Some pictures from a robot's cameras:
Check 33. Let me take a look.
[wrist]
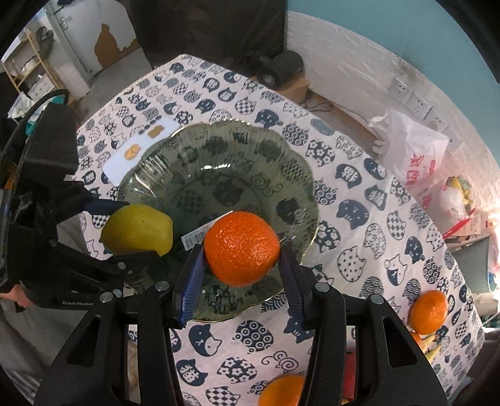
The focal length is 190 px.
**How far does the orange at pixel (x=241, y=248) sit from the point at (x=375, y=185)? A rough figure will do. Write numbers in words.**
twenty-one centimetres

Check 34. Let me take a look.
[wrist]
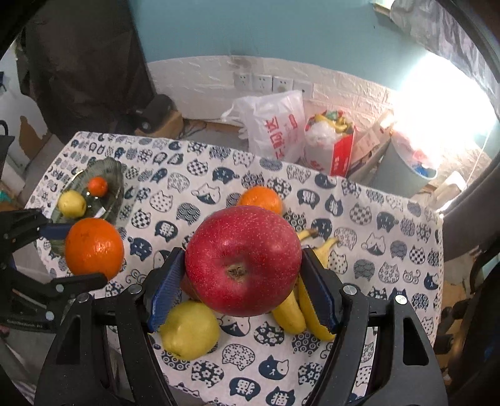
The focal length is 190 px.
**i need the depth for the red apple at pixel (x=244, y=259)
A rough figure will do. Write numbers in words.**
nine centimetres

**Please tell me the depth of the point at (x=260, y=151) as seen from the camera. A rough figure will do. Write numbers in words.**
seventy-two centimetres

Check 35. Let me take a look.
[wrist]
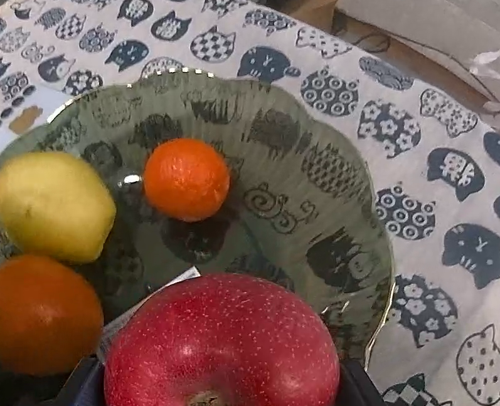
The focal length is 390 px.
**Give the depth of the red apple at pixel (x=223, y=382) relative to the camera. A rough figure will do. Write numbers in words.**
eight centimetres

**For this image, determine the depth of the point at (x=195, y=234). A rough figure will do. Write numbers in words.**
twenty-three centimetres

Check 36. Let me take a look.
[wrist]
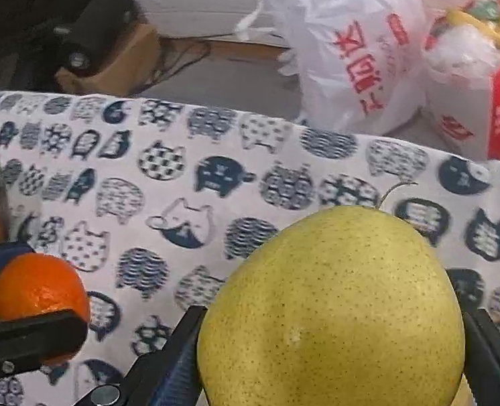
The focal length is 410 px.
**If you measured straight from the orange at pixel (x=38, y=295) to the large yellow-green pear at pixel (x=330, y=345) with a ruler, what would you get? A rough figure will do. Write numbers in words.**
twelve centimetres

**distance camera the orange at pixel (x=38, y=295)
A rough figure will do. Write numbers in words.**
fifteen centimetres

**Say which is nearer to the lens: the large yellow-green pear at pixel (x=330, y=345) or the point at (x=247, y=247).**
the large yellow-green pear at pixel (x=330, y=345)

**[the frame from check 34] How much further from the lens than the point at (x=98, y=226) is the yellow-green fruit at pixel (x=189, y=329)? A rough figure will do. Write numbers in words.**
three centimetres

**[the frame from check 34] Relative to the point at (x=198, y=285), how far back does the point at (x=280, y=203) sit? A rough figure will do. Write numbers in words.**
eighteen centimetres

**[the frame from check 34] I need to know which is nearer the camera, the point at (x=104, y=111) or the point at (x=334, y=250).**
the point at (x=334, y=250)

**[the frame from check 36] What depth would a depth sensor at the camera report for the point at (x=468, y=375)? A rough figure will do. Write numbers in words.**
nine centimetres

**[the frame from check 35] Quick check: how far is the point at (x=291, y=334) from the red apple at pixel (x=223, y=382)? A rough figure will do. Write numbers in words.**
two centimetres

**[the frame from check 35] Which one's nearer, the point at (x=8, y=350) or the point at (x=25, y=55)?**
the point at (x=8, y=350)

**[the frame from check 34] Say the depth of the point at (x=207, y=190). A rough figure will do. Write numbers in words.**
thirty-three centimetres

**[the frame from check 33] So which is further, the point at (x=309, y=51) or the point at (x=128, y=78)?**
the point at (x=128, y=78)

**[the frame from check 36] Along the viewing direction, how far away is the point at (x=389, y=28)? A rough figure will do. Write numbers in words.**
sixty-one centimetres

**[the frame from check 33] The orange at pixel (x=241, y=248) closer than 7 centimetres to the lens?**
no

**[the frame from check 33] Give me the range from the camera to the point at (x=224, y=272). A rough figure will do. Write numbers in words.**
ten centimetres

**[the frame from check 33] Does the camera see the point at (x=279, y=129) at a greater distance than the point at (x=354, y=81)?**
no

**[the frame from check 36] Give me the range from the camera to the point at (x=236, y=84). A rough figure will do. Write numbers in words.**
ninety-two centimetres

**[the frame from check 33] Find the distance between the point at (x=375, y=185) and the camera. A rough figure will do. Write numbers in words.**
twenty-one centimetres

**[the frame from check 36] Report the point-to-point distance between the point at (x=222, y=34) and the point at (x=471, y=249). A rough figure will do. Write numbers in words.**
eighty-six centimetres

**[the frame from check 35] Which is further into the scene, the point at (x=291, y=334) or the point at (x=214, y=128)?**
the point at (x=214, y=128)

